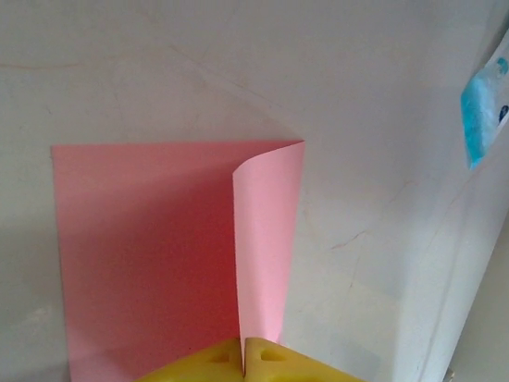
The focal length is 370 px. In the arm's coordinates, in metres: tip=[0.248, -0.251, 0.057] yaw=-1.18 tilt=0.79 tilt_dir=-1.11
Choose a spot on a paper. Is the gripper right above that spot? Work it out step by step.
Paper: pixel (153, 216)
Going straight down, the gripper lands at: (159, 296)
Error right in the image ≈ 0.001 m
Error up in the image ≈ 0.029 m
Image right, in the arm's axes = (cos(yaw), sin(yaw)) = (cos(-1.18), sin(-1.18)) = (0.381, -0.925)
Image up, in the arm's axes = (-sin(yaw), cos(yaw)) = (0.925, 0.381)
Move = error right × image right + error up × image up = 0.001 × (0.381, -0.925) + 0.029 × (0.925, 0.381) = (0.027, 0.010) m
Goal = tip + move = (0.248, -0.251) + (0.027, 0.010) = (0.275, -0.241) m
Distance to move = √(0.027² + 0.010²) = 0.029 m
Lined up (within 0.02 m)? 0.029 ≥ 0.02, so no
